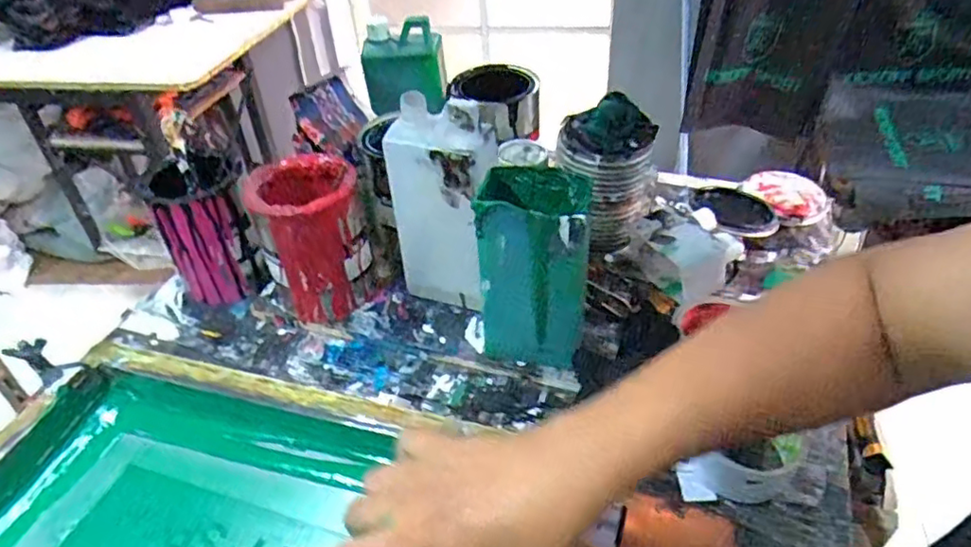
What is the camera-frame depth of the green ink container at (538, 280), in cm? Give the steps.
Edge pixels: (532, 166), (526, 363)
Real size across the view ≈ 18.0 cm
Size in pixels = √((532 − 526)² + (363 − 166)²) = 197 px
Focal length ≈ 630 px
Depth = focal length × real size ÷ size in pixels = 630 × 18.0 ÷ 197 = 57.6 cm
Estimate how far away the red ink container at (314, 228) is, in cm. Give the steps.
Edge pixels: (312, 152), (312, 323)
Real size across the view ≈ 17.8 cm
Size in pixels = 323 − 152 = 171 px
Depth = focal length × real size ÷ size in pixels = 630 × 17.8 ÷ 171 = 65.6 cm
